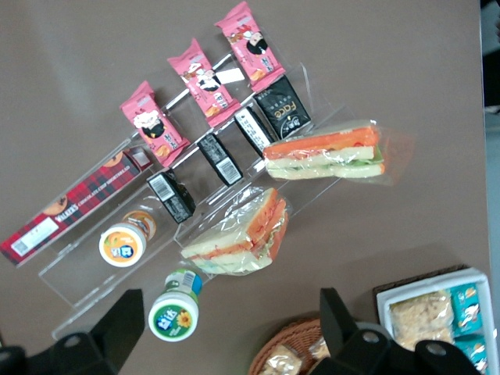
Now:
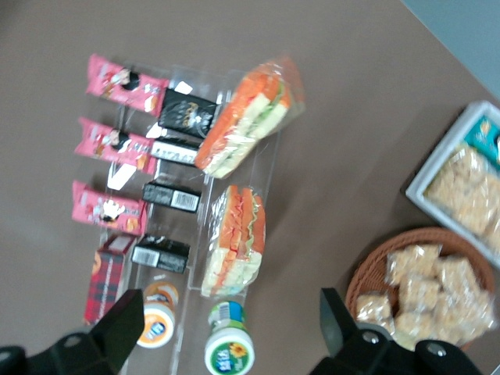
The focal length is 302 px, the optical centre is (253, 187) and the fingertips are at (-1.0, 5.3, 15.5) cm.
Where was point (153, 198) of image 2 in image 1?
[207, 149]
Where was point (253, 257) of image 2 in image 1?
[263, 259]
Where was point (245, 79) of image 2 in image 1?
[369, 127]
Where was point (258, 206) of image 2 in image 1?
[284, 221]
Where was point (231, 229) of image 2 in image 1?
[260, 224]
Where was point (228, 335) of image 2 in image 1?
[185, 302]
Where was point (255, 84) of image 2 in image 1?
[372, 138]
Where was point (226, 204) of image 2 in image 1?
[263, 201]
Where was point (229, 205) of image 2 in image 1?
[266, 203]
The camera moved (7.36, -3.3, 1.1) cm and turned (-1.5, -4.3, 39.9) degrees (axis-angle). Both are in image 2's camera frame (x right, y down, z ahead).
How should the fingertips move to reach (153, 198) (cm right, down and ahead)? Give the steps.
Match in image 1: (207, 149)
Lens distortion: small
Without the rotation = (207, 149) rotated by (1.5, 4.3, -39.9) degrees = (212, 173)
Parallax in x = 212 − 153 = 59 px
Pixels from centre = 212 − 253 = -41 px
Depth = (focal length × move right − pixels from centre × move ahead) ÷ parallax = (302 × 7.36 − (-41) × 1.1) ÷ 59 = (2222.72 − (-45.1)) ÷ 59 = 2267.82 ÷ 59 = 38.4 cm
Right of the camera = (x − centre x) × depth ÷ focal length = (153 − 253) × 38.4 ÷ 302 = -12.7 cm
Down from the camera = (y − centre y) × depth ÷ focal length = (198 − 187) × 38.4 ÷ 302 = 1.4 cm
From the fingertips = (right, down, depth) − fingertips = (-12.7, 1.4, 38.4) − (-1.0, 5.3, 15.5) = (-11.7, -3.9, 22.9) cm
Would closing now pinch that exact spot? no
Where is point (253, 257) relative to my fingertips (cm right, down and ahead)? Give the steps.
Match in image 1: (263, 259)
Lens distortion: small
Without the rotation = (263, 259) rotated by (1.5, 4.3, -39.9) degrees = (325, 221)
Parallax in x = 325 − 253 = 72 px
Pixels from centre = 325 − 253 = 72 px
Depth = (focal length × move right − pixels from centre × move ahead) ÷ parallax = (302 × 7.36 − 72 × 1.1) ÷ 72 = (2222.72 − 79.2) ÷ 72 = 2143.52 ÷ 72 = 29.8 cm
Right of the camera = (x − centre x) × depth ÷ focal length = (253 − 253) × 29.8 ÷ 302 = 0.0 cm
Down from the camera = (y − centre y) × depth ÷ focal length = (257 − 187) × 29.8 ÷ 302 = 6.9 cm
From the fingertips = (right, down, depth) − fingertips = (0.0, 6.9, 29.8) − (-1.0, 5.3, 15.5) = (1.0, 1.6, 14.3) cm
Would closing now pinch that exact spot? no
